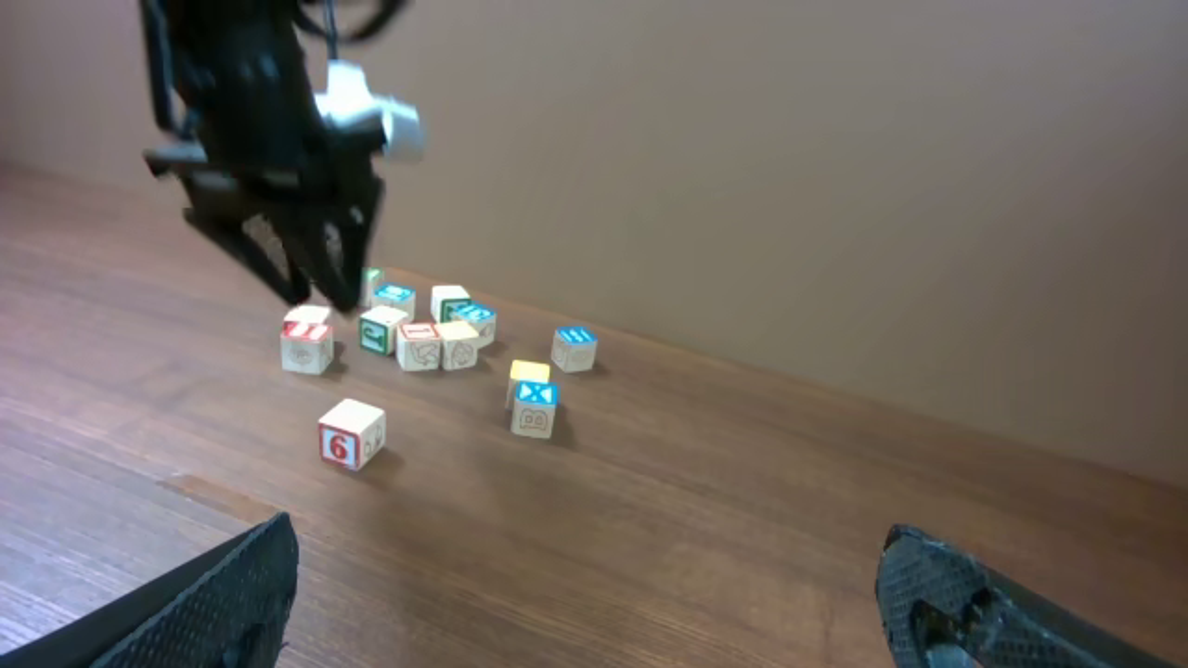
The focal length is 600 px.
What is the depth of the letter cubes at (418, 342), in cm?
49.0
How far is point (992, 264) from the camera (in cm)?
53.8
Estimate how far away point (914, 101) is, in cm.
51.0
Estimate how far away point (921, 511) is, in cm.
44.7
